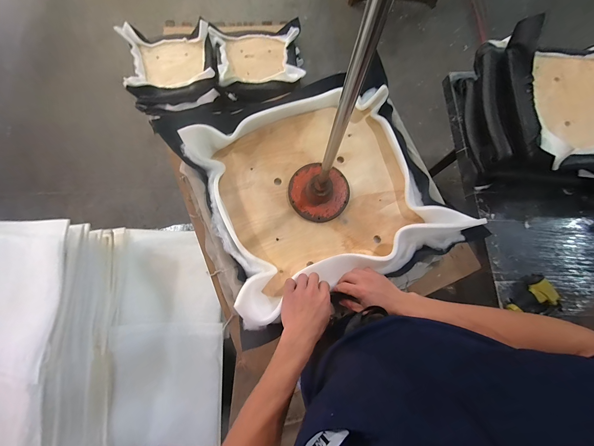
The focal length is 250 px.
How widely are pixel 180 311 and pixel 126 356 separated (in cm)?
29.7

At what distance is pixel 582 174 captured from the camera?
0.900 meters

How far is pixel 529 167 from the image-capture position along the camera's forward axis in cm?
91.2

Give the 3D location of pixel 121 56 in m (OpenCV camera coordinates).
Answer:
(-1.256, -1.192, 1.789)

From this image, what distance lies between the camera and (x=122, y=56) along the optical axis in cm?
179.2

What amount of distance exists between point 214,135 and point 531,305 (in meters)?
1.151

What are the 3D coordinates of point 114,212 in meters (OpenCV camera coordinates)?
(-1.168, -0.068, 1.602)

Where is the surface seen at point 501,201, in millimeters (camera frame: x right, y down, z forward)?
(802, -85, 981)

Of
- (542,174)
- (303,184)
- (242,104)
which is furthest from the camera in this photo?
(242,104)

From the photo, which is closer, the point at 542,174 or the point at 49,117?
the point at 542,174

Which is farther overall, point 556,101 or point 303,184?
point 556,101

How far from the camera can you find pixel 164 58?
58.59 inches

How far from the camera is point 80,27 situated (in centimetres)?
176.5

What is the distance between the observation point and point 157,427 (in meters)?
1.235

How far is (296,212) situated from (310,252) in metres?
0.100

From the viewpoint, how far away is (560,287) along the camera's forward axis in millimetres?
905

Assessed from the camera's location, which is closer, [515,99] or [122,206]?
[515,99]

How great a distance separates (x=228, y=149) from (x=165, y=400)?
1.356 m

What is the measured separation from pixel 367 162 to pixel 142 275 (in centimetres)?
128.0

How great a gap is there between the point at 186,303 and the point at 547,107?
1.749 meters

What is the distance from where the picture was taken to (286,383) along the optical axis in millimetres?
361

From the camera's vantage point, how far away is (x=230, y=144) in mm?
611

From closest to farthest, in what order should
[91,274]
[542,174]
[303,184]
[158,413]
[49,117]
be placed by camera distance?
[303,184]
[542,174]
[91,274]
[158,413]
[49,117]
